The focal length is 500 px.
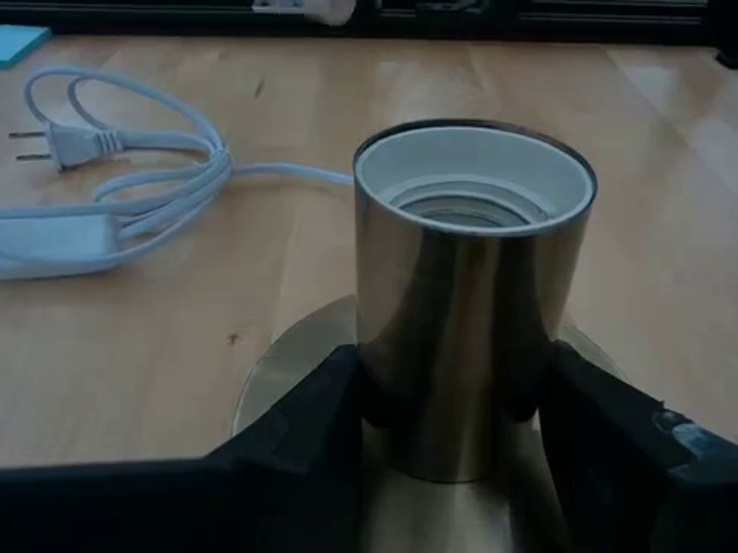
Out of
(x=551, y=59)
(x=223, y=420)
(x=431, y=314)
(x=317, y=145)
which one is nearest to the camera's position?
(x=431, y=314)

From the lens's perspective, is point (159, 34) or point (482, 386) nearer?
point (482, 386)

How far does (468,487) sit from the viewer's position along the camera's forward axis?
94 mm

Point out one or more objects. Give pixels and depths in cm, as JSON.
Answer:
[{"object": "lamp socket", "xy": [472, 307], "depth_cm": 7.3}]

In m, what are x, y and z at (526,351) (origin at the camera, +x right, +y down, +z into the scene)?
(0.026, 0.012, 0.081)

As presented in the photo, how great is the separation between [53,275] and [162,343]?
7.0cm

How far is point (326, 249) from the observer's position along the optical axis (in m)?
0.247

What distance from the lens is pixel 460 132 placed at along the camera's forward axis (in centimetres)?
9.2

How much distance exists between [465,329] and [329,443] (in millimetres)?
26

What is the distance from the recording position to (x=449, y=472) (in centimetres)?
9.3

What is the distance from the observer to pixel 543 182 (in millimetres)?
86

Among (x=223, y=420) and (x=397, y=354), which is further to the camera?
(x=223, y=420)

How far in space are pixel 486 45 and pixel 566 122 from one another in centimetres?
15.0

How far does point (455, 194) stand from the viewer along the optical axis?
0.090 m

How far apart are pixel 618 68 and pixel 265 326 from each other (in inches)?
15.22

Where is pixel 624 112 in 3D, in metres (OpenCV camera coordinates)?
(0.189, -0.121, 0.354)

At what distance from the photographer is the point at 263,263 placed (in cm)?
24.0

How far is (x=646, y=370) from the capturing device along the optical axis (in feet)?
0.630
